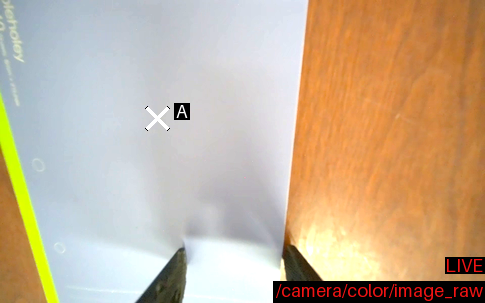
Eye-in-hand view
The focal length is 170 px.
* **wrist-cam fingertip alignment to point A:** 41mm left, 64mm up
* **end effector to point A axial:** 21mm
